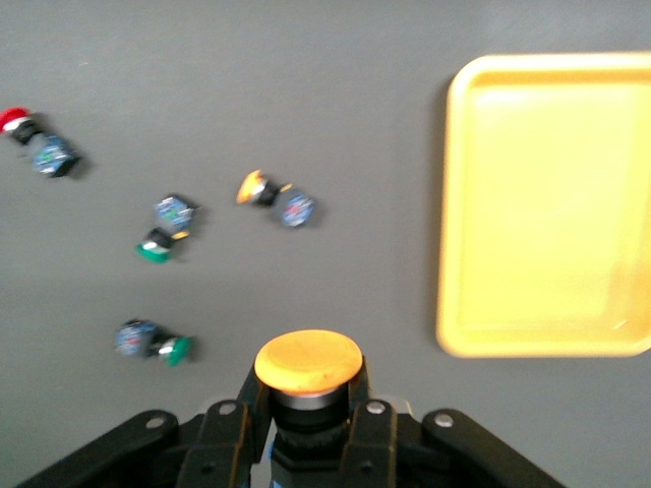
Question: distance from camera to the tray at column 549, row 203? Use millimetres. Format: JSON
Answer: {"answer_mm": 455}

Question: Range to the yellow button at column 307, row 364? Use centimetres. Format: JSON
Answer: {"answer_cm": 13.7}

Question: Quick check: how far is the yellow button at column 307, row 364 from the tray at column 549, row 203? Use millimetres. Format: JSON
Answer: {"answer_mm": 423}

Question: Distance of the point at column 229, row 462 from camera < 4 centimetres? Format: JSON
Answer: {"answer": false}

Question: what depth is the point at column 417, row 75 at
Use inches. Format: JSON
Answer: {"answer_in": 17.0}

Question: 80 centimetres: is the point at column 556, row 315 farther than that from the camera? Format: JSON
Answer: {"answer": false}

